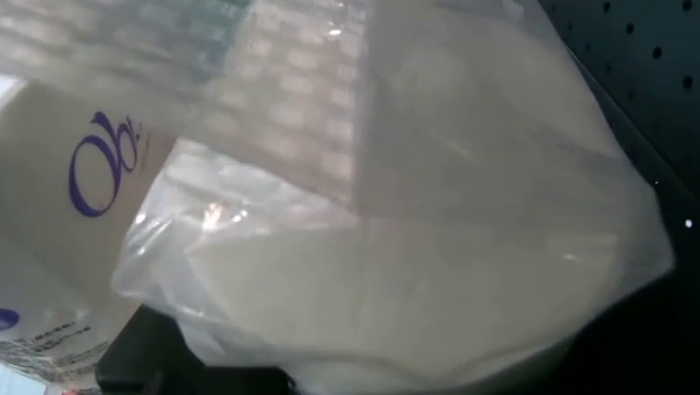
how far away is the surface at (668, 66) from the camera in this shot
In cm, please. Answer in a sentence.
I'd say 20.9 centimeters.
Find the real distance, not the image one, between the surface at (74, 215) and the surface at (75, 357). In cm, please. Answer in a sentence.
I get 5.5 centimeters.
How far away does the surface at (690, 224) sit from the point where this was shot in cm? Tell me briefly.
Looks like 20.1 centimeters.
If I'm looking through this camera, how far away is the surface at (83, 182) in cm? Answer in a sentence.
It's 10.6 centimeters away.
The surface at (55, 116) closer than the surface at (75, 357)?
yes
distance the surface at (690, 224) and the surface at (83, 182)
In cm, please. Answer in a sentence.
The distance is about 25.0 centimeters.
